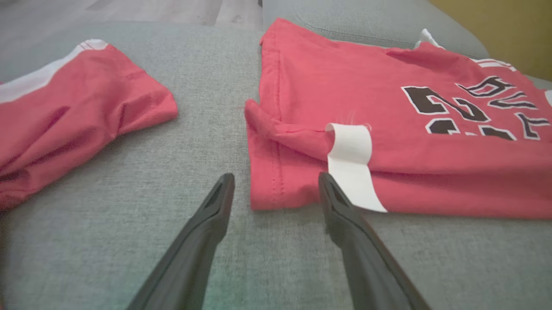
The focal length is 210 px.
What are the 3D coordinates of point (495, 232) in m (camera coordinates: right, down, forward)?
(0.137, 0.043, 0.125)

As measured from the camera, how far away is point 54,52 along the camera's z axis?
0.199 meters

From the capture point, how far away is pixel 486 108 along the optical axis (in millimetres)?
200

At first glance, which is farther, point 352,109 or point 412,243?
point 352,109

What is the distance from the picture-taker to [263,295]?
0.094 m

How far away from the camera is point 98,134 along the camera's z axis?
11.1 centimetres

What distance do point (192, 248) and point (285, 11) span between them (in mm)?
615

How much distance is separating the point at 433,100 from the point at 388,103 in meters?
0.048

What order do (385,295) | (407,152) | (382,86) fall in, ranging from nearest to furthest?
(385,295)
(407,152)
(382,86)

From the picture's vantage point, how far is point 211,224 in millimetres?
74

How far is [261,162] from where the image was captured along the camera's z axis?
0.407ft

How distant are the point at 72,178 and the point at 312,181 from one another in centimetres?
13.5

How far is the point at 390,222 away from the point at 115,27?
354mm

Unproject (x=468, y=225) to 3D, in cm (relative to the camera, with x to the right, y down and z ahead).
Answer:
(11.9, 3.8, 12.5)

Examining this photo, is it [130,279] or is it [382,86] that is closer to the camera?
[130,279]

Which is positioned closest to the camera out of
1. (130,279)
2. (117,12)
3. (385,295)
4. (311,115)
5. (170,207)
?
(385,295)

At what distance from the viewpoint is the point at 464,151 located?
137 millimetres

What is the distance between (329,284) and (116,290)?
9.6 centimetres

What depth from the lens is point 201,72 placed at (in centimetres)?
18.9

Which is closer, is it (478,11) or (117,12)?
(478,11)

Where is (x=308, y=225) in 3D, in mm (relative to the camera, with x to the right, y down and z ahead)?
(17, 34, 114)

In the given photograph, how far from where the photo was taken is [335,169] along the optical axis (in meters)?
0.121

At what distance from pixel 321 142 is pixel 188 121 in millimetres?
94
